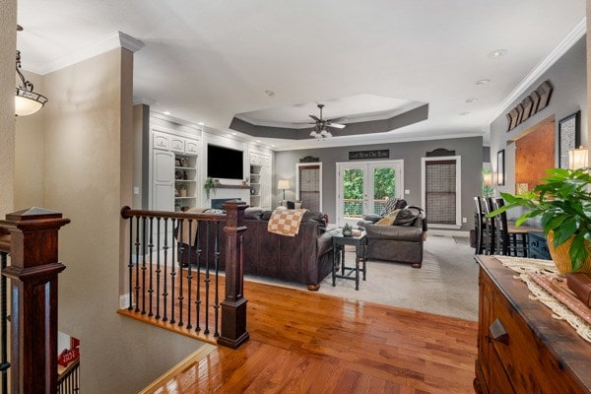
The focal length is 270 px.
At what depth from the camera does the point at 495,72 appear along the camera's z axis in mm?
3512

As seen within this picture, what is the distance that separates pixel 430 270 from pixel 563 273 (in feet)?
11.2

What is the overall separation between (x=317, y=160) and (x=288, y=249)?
580 centimetres

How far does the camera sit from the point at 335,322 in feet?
8.07

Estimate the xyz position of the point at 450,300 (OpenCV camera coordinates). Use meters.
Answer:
(1.70, 1.14, 3.01)

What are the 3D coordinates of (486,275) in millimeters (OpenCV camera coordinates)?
(926, 381, 1331)

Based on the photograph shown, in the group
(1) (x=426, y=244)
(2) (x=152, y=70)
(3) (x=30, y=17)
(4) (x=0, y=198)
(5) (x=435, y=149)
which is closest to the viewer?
(4) (x=0, y=198)

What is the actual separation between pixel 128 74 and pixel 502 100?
547 cm

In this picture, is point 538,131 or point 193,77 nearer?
point 193,77

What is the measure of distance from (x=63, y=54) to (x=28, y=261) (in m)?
3.29

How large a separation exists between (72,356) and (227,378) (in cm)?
407

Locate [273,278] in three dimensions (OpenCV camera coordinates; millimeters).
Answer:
(-301, 1102, 3715)

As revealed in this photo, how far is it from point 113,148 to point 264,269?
2162mm

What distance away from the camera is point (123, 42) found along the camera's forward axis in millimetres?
2719

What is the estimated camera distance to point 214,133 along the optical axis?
21.5 feet

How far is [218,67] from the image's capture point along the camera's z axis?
135 inches

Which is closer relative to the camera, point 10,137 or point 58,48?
point 10,137

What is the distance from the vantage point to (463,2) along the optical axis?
221 cm

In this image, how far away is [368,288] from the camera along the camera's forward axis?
11.1 ft

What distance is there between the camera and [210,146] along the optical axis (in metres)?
6.46

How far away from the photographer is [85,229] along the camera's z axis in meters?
2.89

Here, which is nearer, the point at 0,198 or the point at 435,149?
the point at 0,198

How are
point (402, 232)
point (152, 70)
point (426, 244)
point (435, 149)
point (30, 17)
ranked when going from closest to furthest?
point (30, 17)
point (152, 70)
point (402, 232)
point (426, 244)
point (435, 149)
